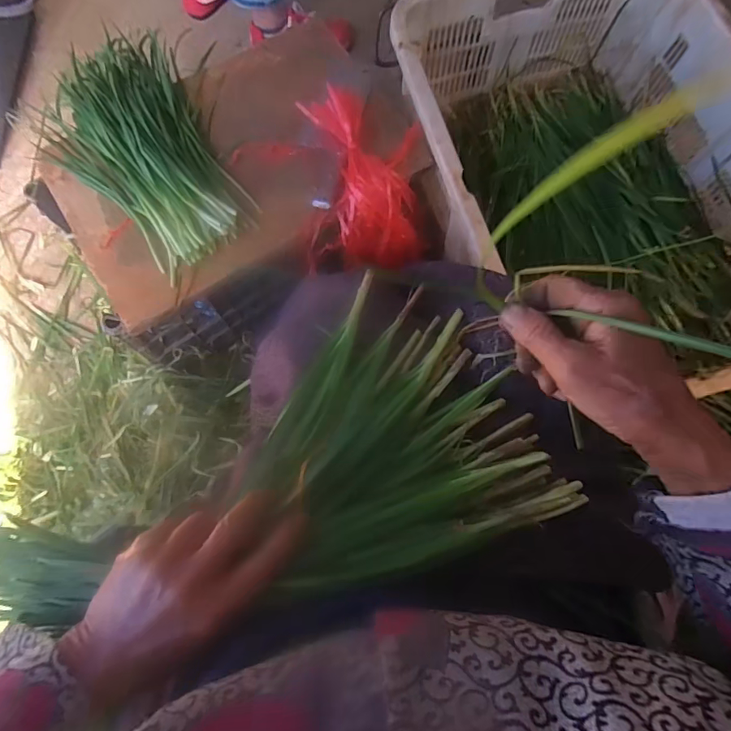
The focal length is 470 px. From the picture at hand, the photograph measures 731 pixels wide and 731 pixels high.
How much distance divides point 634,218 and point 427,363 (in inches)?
20.77

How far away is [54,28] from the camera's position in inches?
46.85

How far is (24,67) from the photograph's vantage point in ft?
3.642

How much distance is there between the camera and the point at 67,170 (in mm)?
724

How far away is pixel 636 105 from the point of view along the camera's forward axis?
0.881m

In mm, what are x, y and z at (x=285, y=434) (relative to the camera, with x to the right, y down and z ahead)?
(-66, 57, 386)

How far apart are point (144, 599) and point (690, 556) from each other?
33.3 cm

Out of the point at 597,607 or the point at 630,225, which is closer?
the point at 597,607

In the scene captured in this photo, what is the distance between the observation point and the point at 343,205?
0.688m

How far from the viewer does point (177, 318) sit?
67.9cm

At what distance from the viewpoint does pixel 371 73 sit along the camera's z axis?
0.789 meters

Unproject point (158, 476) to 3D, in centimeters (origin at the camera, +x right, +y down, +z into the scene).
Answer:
(-29.1, 15.6, 65.5)

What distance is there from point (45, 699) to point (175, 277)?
1.703 feet

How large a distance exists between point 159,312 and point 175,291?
0.122 feet

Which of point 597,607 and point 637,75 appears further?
point 637,75

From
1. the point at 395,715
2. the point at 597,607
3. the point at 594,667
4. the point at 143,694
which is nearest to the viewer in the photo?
the point at 395,715

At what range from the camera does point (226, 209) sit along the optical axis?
0.644 metres

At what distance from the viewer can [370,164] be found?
0.680m

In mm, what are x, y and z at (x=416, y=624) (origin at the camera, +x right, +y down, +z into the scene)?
(27, 138, 248)

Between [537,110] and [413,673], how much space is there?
0.928m

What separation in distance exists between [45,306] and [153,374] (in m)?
0.388

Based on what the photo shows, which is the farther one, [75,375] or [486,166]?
[75,375]

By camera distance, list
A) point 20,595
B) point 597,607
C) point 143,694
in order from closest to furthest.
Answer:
point 143,694 < point 20,595 < point 597,607
